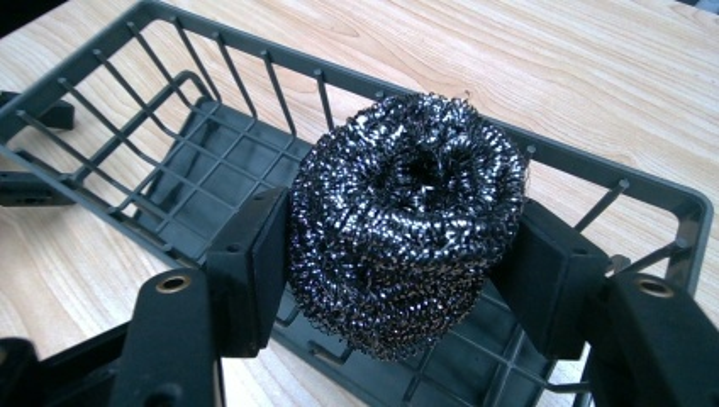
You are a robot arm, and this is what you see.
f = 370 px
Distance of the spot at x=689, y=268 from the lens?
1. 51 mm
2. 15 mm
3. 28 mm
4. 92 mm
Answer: 4. 92 mm
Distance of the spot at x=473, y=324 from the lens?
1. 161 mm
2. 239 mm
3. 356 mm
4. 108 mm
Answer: 1. 161 mm
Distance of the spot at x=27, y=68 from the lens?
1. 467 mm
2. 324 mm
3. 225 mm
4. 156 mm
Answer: 2. 324 mm
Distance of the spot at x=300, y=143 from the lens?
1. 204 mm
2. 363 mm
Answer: 1. 204 mm
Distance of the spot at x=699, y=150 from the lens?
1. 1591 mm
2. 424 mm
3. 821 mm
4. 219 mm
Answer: 4. 219 mm
